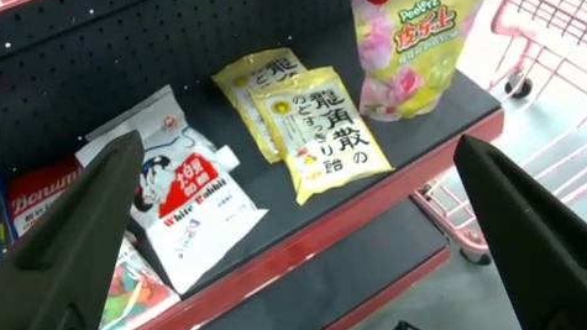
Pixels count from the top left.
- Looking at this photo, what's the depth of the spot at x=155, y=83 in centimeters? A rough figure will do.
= 57
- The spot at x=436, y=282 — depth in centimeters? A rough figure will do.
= 95
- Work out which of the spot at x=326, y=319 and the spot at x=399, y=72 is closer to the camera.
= spot at x=399, y=72
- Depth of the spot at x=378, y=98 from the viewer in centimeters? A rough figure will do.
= 55
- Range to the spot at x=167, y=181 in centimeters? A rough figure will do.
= 47
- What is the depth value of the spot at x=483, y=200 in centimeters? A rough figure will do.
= 12
